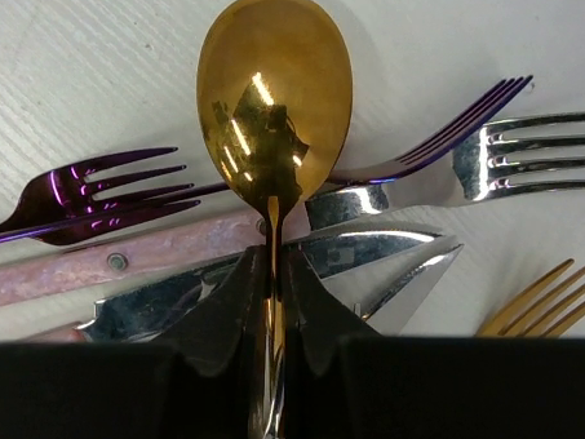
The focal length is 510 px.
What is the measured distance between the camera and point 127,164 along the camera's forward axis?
14.7 centimetres

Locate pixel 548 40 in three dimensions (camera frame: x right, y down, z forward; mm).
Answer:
(72, -51, 142)

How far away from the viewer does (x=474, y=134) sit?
0.149m

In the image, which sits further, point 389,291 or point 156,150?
point 389,291

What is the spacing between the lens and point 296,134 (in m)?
0.131

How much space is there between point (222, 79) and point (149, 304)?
7.5 centimetres

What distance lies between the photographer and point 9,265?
155 millimetres

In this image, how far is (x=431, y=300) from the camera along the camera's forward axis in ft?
0.554

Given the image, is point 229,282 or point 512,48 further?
point 512,48

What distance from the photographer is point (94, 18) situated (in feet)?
0.437

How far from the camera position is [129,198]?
5.89 inches

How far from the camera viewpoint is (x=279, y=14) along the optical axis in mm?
125

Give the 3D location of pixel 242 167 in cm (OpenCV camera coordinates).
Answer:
(-1.3, -1.4, 13.3)

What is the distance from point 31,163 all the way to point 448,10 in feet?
0.417

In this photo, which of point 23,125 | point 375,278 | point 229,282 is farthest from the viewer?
point 375,278

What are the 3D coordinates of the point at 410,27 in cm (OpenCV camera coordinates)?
(3.3, -5.3, 13.9)

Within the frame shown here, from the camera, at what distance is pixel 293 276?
0.114 m

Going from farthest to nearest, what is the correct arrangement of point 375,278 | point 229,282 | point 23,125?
point 375,278, point 23,125, point 229,282

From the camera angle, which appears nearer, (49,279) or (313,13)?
(313,13)

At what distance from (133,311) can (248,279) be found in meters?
0.063

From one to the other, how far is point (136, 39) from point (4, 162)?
0.177ft

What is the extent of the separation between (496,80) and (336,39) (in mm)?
51

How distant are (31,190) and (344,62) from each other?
0.098 m
